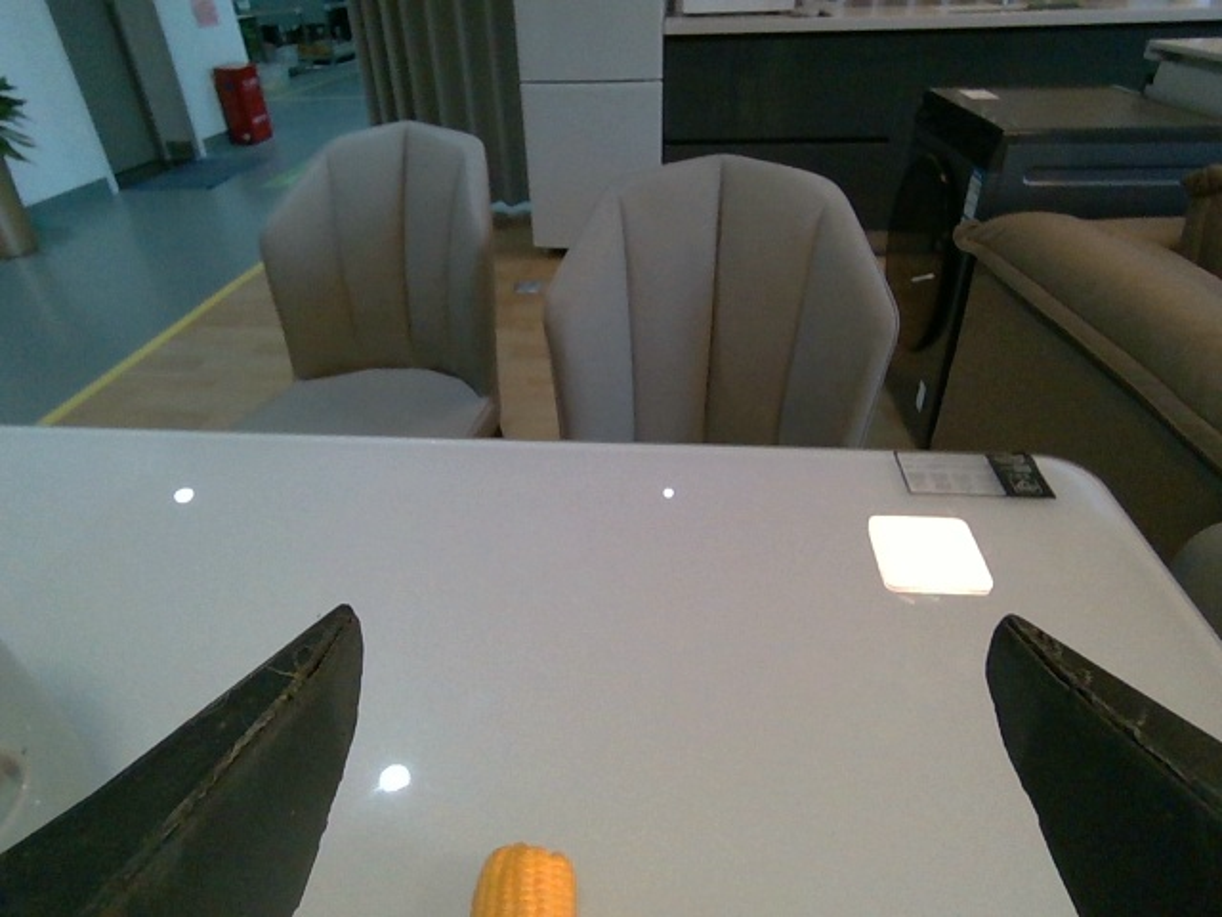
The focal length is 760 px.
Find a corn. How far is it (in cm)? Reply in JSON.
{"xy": [527, 879], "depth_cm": 36.7}
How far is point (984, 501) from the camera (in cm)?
75.7
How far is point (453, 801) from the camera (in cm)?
47.0
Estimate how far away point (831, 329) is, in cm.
98.3
